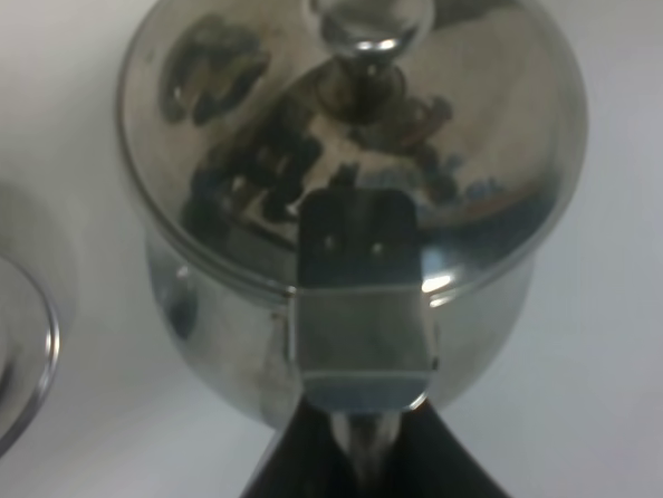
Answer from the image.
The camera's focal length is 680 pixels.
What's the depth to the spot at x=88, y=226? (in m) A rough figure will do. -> 0.21 meters
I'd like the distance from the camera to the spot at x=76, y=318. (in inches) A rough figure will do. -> 9 inches
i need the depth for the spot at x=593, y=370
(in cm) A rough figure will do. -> 31 centimeters
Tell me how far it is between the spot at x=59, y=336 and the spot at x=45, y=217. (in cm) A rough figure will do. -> 4 centimeters
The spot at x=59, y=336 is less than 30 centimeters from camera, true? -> Yes
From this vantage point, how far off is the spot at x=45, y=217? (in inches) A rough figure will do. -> 8 inches
